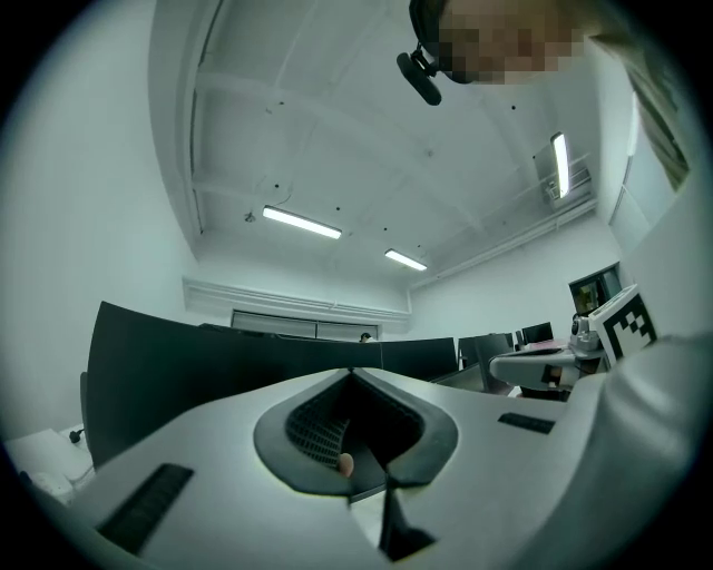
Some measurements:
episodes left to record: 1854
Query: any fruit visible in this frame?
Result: No, none visible.
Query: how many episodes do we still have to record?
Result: There are 1854 episodes left to record.
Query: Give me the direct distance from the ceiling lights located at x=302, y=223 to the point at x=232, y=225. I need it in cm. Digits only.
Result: 174
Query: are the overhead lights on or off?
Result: The overhead lights are on.
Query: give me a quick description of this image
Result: A fisheye view of a white-walled room with dark monitor-like panels, a gripper in the foreground and a person with a blurred face at the top right.
